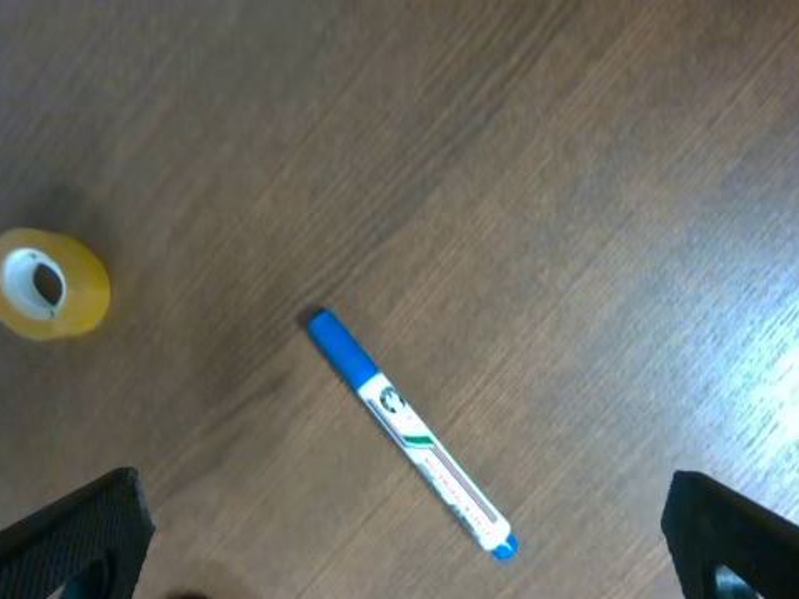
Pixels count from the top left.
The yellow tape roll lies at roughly 28.1 cm from the camera.
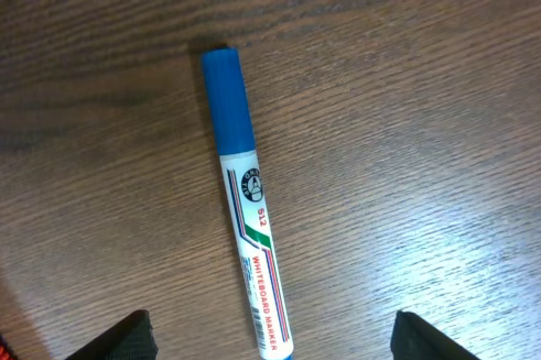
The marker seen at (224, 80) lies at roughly 13.3 cm from the camera.
